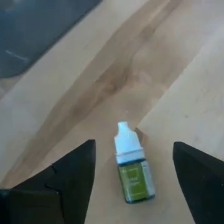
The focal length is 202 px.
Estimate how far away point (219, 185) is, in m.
0.067
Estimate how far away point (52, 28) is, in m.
0.143
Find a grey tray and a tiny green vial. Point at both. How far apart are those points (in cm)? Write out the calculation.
Grey tray: at (9, 37), depth ≈ 15.3 cm
Tiny green vial: at (132, 173), depth ≈ 11.7 cm
Difference in the image plane ≈ 13.0 cm
Depth difference = 15.3 - 11.7 = 3.6 cm
Straight-line distance = √(difference in the image plane² + depth difference²) = √(13.0² + 3.6²) = 13.5 cm
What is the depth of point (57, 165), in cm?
7.4
